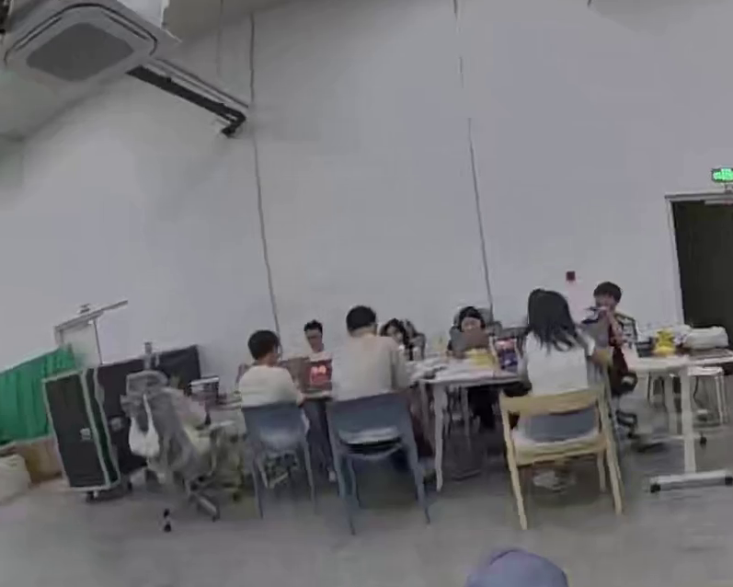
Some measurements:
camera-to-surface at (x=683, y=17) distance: 5.0 m.
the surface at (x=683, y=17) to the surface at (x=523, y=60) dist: 2.0 m.
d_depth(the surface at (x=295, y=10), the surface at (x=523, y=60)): 0.9 m.
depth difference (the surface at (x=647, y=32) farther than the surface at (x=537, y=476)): 2.2 m.
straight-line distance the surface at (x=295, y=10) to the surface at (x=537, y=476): 6.3 m.
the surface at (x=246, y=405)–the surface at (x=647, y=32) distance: 5.7 m.
